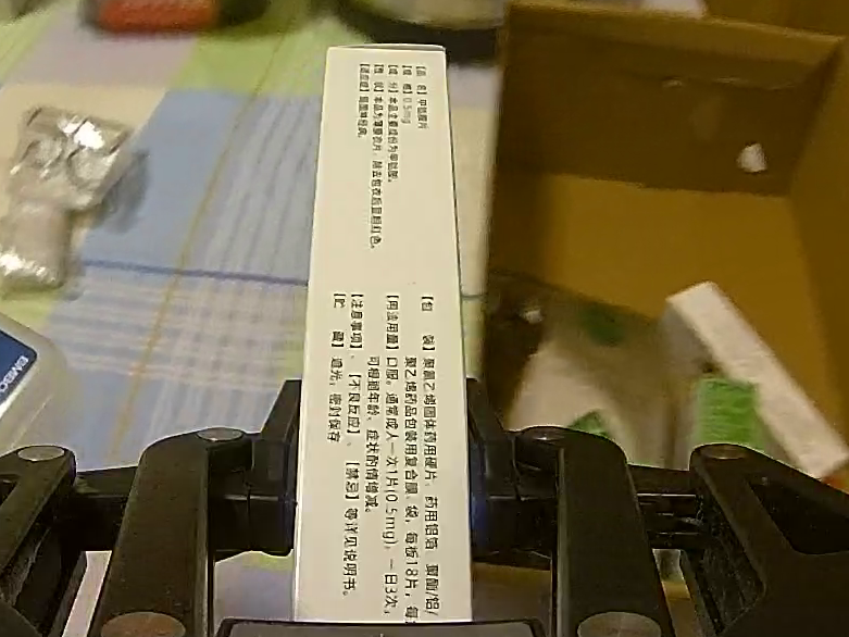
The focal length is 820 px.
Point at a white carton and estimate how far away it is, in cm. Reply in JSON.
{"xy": [384, 533], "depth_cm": 9.4}
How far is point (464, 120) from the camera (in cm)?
56.8
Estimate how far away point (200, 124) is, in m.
0.565
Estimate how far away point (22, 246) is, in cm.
45.7
